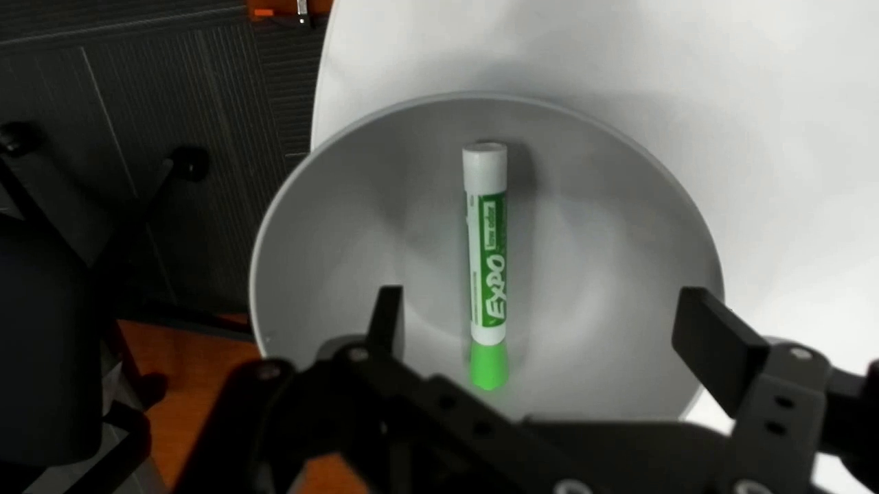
How broad is the green marker seen at (488, 267)?
around 1.6 cm
If I'm looking through this camera, how far away is the grey bowl seen at (604, 241)?
around 22.6 cm
